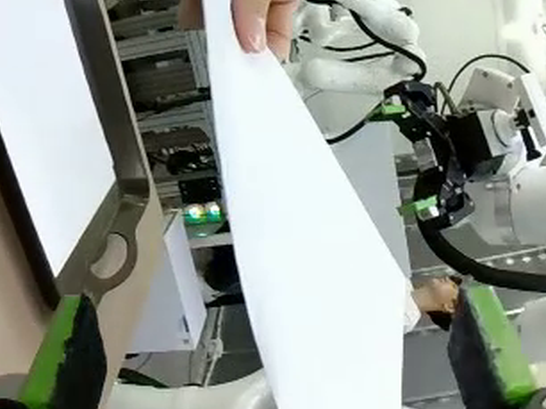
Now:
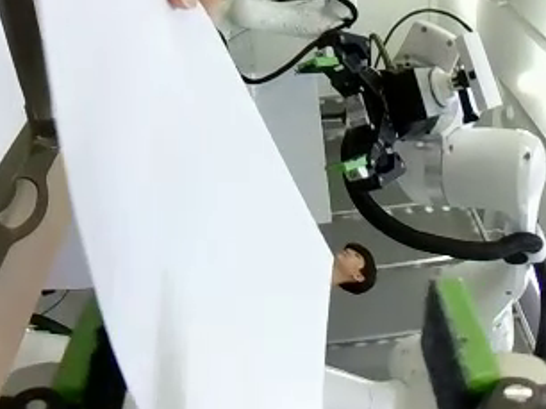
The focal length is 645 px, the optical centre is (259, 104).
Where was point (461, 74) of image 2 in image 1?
[521, 113]
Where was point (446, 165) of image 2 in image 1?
[515, 203]
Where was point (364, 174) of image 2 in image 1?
[435, 213]
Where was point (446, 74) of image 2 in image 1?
[508, 115]
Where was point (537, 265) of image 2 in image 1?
out of view
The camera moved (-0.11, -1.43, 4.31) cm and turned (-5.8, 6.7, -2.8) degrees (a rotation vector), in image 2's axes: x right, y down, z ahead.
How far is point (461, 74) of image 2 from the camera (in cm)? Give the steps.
In image 1: (521, 113)
Lens distortion: too large to triangulate
Estimated depth ≈ 60.2 cm
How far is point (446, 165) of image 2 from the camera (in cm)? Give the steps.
In image 1: (515, 203)
Lens distortion: too large to triangulate
Estimated depth ≈ 70.3 cm
